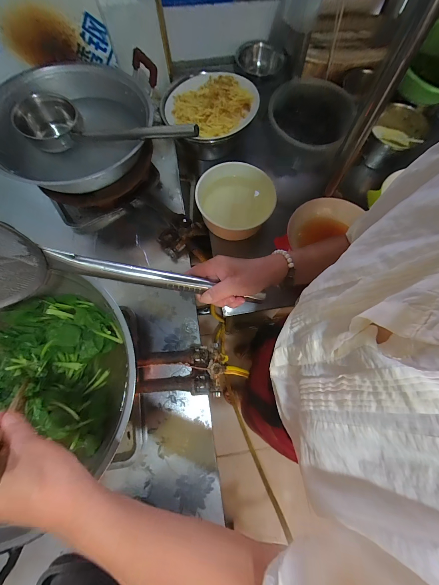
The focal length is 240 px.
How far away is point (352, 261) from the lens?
24.1cm

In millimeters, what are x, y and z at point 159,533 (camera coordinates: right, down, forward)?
(-55, 221, 221)

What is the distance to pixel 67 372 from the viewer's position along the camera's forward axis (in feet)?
1.34

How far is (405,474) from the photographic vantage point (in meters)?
0.16

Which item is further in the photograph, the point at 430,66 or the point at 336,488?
the point at 430,66

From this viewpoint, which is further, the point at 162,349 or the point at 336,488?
the point at 162,349

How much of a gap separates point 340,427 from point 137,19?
0.85 metres

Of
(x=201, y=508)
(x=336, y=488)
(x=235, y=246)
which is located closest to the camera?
(x=336, y=488)

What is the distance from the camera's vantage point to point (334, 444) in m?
0.20

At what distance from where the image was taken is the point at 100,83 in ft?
1.93

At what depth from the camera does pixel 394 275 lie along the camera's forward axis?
193 millimetres

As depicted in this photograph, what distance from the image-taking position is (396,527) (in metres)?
0.14

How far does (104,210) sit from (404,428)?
2.553 ft

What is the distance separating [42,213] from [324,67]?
97.8cm

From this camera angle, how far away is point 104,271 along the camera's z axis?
0.32 meters

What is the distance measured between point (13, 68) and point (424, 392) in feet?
3.13

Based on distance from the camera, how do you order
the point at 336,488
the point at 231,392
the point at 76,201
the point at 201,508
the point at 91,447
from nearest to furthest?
1. the point at 336,488
2. the point at 91,447
3. the point at 201,508
4. the point at 76,201
5. the point at 231,392

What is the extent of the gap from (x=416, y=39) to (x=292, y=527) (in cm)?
149.2

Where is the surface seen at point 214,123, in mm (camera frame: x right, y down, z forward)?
(-13, -444, 633)

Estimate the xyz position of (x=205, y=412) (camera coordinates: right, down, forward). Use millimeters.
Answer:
(-32, 275, 554)

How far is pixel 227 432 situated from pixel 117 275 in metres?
1.22

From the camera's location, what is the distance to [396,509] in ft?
0.51
